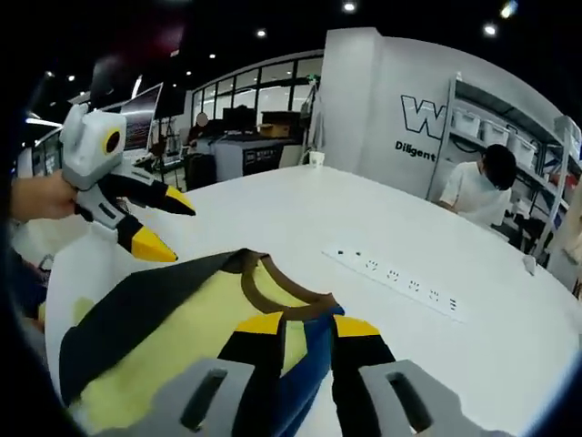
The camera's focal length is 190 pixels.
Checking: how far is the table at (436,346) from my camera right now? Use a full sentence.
Measured from the camera, the table at (436,346) is 172 millimeters away.
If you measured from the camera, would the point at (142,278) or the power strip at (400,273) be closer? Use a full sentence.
When the point at (142,278) and the power strip at (400,273) are compared by distance to the camera, the closer is the point at (142,278).
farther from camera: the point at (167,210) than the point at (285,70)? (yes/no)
no
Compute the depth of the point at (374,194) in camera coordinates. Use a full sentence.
The distance between the lens and the point at (374,194) is 652 millimeters.
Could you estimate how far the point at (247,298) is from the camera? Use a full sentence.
In camera coordinates, the point at (247,298) has a depth of 230 millimeters.
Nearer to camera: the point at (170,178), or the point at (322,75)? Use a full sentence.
Of the point at (322,75) and the point at (170,178), the one nearer the lens is the point at (322,75).
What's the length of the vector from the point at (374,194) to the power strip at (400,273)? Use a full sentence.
As the crow flies, the point at (374,194) to the power strip at (400,273) is 414 millimeters.
